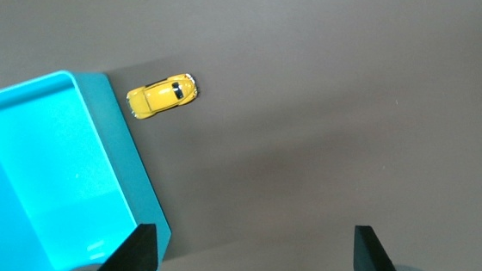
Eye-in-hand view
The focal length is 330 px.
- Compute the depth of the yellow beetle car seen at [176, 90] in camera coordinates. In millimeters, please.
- 499 mm or so.
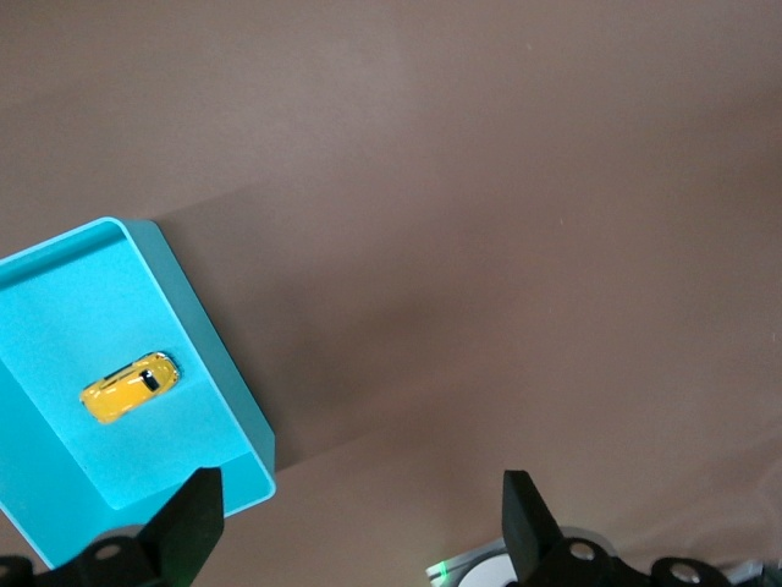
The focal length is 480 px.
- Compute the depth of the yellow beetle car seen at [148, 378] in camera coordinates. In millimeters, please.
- 514 mm or so.
